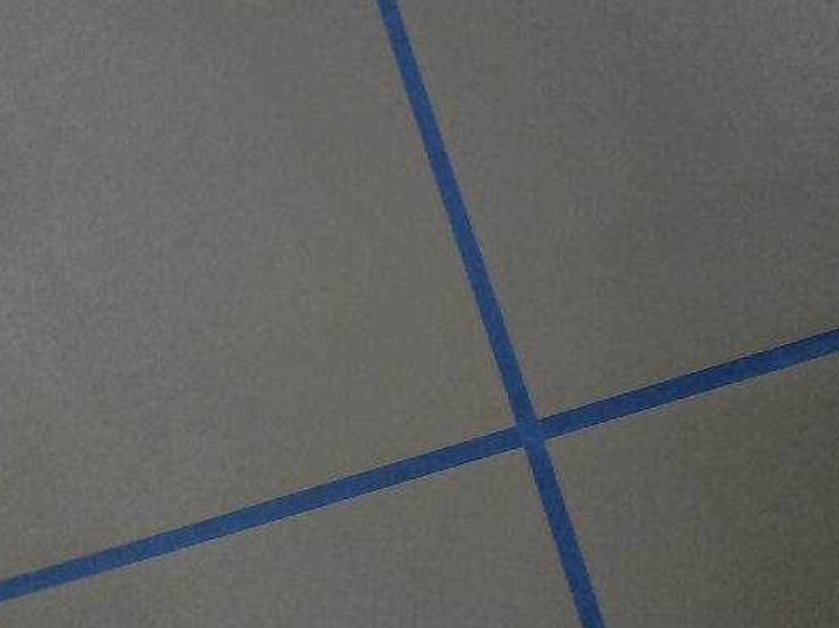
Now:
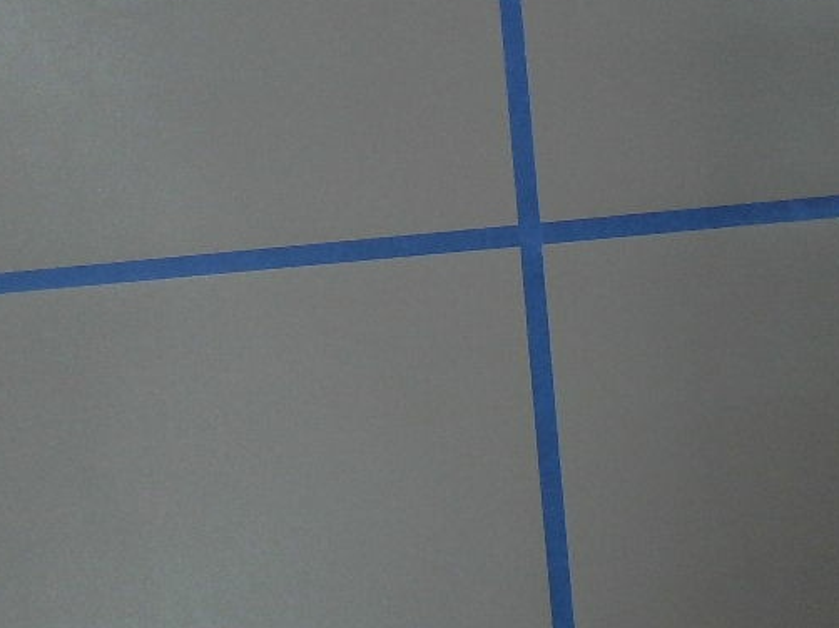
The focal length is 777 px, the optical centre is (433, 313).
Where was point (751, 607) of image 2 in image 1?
out of view
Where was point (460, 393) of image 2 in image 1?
[497, 607]
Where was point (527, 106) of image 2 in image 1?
[499, 312]
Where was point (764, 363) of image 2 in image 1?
[791, 515]
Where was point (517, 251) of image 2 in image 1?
[521, 451]
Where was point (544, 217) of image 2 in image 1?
[539, 414]
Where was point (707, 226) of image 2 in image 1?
[698, 390]
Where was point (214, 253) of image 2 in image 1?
[231, 512]
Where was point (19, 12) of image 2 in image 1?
[18, 322]
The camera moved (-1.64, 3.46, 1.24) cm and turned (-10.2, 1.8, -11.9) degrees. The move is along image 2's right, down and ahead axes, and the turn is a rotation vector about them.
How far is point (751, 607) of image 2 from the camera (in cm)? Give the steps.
Same point in image 1: out of view, so can't triangulate
Depth by eye ≈ 35.2 cm
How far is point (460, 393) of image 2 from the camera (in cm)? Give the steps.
Same point in image 1: (497, 607)
Lens distortion: small
With the camera's turn undone = (497, 607) rotated by (10.2, -1.8, 11.9) degrees = (425, 462)
Shift in y = 462 − 393 = 69 px
Pixels from centre = 462 − 313 = 149 px
Depth = (focal length × move down − pixels from centre × move ahead) ÷ shift = (777 × 3.46 − 149 × 1.24) ÷ 69 = (2688.42 − 184.76) ÷ 69 = 2503.66 ÷ 69 = 36.3 cm
